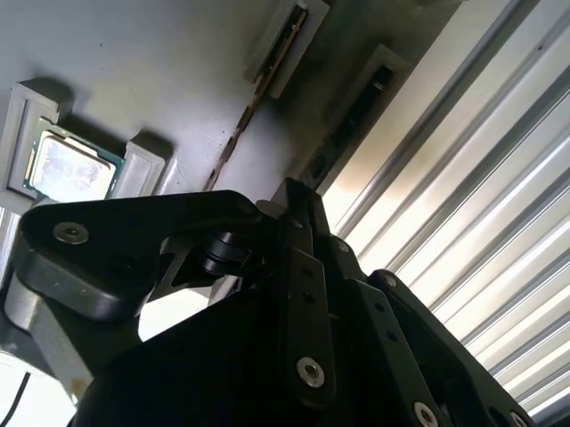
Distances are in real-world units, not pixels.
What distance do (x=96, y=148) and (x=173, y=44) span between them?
5.5 centimetres

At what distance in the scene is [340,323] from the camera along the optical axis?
8.7cm

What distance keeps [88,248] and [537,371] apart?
0.30 metres

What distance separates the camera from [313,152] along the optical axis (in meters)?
0.16

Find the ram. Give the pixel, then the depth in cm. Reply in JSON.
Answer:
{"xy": [354, 115], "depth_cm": 14.7}

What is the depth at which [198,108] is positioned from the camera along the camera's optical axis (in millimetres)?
152

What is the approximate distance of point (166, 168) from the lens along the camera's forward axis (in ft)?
0.54

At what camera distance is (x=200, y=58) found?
142 mm

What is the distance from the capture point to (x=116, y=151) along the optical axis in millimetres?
160

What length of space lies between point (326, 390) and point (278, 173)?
11.6 cm

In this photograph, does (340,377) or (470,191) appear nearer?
(340,377)

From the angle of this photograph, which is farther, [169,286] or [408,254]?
[408,254]

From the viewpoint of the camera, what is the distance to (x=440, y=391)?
8.4cm

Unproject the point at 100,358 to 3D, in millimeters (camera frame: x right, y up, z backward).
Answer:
(-33, -26, -62)

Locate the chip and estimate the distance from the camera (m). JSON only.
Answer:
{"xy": [71, 169], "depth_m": 0.154}

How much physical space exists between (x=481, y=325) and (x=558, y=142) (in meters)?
0.12

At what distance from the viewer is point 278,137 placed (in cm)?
15.7

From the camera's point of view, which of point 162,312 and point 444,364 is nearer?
point 444,364

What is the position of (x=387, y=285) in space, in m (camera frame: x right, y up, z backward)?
(0.032, -0.022, -0.109)
